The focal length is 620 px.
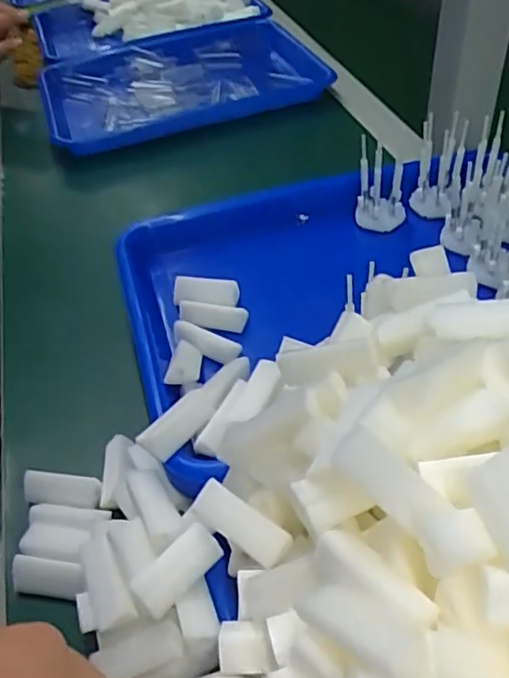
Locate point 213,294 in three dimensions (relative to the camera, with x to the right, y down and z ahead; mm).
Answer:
(-30, -32, 448)

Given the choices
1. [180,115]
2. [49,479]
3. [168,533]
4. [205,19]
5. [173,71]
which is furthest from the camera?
[205,19]

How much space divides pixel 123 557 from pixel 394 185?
35.3 cm

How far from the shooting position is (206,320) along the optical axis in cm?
42.6

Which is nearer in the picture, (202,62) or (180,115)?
(180,115)

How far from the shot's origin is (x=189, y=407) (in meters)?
0.34

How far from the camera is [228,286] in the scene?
44.4 cm

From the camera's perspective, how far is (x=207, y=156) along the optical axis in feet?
2.24

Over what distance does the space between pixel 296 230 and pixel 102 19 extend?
722mm

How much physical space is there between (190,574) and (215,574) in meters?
0.01

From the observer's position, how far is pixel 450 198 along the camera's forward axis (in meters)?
0.50

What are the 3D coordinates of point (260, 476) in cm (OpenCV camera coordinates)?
(0.2, 6.4, 28.3)

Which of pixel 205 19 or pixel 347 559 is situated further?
pixel 205 19

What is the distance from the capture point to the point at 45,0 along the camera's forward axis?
3.706 ft

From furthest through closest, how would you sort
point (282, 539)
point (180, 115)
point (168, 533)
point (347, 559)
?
1. point (180, 115)
2. point (168, 533)
3. point (282, 539)
4. point (347, 559)

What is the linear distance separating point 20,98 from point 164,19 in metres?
0.25

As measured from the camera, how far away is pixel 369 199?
512 mm

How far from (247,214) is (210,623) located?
32.8cm

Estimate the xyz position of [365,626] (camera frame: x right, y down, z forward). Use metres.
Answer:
(0.035, 0.092, 0.197)

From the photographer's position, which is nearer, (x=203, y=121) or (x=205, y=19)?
(x=203, y=121)

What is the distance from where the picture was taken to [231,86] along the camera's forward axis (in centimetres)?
77.7

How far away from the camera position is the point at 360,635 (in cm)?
19.5

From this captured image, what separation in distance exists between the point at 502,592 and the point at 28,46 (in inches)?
38.53
